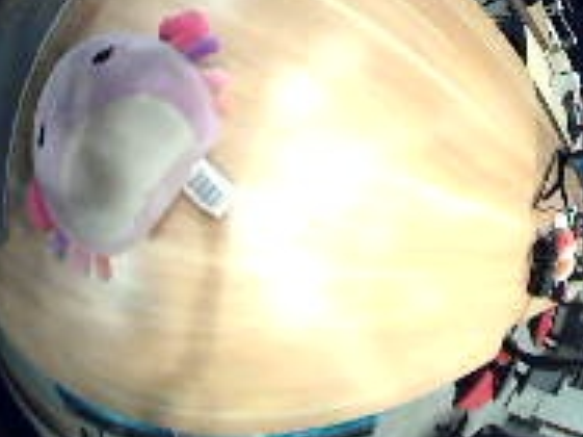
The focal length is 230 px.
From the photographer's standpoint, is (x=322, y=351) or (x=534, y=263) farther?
(x=534, y=263)

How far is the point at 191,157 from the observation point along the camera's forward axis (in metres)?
0.129

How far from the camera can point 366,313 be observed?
24.1cm

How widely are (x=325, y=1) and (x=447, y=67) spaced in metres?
0.194

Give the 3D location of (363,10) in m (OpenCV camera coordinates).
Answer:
(0.061, -0.229, 0.189)

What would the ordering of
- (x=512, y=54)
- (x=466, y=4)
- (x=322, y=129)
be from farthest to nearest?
(x=512, y=54) > (x=466, y=4) > (x=322, y=129)

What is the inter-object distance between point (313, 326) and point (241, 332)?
0.067 meters

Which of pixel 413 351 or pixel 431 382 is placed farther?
pixel 431 382

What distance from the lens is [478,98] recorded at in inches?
9.90

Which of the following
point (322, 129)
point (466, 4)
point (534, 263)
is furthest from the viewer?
point (534, 263)

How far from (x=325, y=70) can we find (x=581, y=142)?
5.517ft

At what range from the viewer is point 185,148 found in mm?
122

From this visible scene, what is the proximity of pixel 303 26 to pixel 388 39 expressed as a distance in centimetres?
10.4

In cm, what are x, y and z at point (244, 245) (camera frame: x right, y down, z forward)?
(-3.8, 2.2, 20.1)

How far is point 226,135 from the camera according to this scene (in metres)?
0.185

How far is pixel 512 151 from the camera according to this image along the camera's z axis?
0.963 ft

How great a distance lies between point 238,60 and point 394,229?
0.731 feet

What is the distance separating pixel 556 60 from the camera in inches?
17.10

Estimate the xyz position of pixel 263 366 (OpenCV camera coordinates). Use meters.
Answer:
(-0.036, 0.142, 0.219)

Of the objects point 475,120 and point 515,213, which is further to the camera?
point 515,213

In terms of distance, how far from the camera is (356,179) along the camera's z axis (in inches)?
8.56

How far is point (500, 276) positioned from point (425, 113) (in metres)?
0.345

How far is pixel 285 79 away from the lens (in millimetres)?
187
